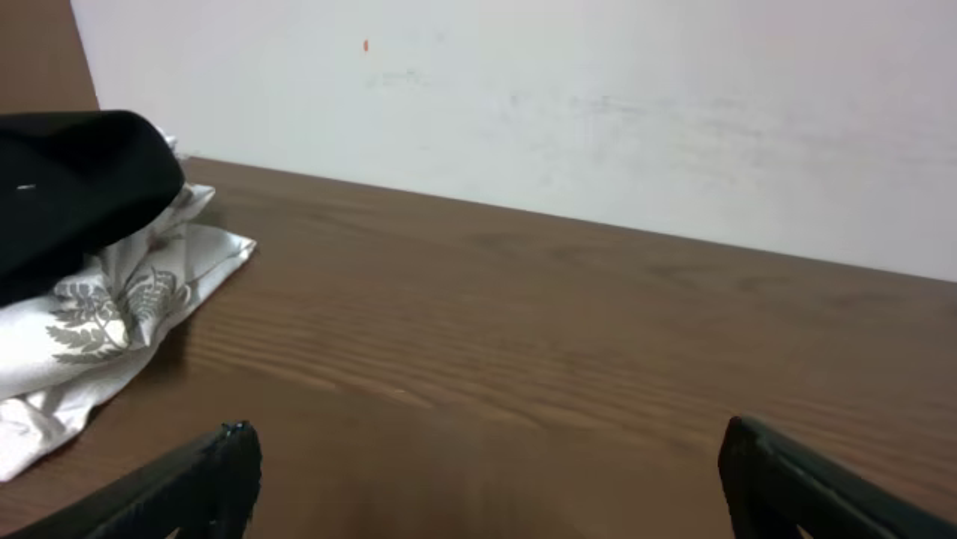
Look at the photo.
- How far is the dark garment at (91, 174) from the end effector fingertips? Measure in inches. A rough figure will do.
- Approx. 12 in
